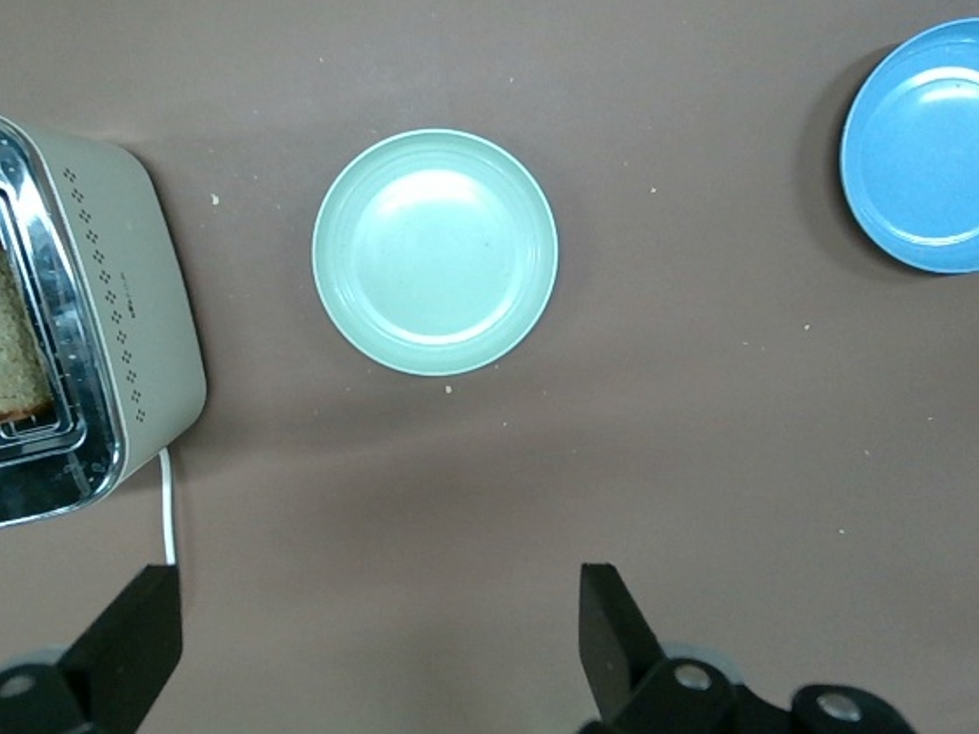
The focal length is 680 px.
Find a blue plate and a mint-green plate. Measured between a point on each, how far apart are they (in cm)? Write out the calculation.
Blue plate: at (918, 149), depth ~ 54.3 cm
Mint-green plate: at (436, 254), depth ~ 56.2 cm
Gap across the image ~ 39.9 cm
Depth gap = 56.2 - 54.3 = 1.9 cm
Total distance = sqrt(gap across the image**2 + depth gap**2) = sqrt(39.9**2 + 1.9**2) = 39.9 cm
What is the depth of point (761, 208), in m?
0.56
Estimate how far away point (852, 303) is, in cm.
57.1
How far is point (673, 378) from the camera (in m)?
0.58
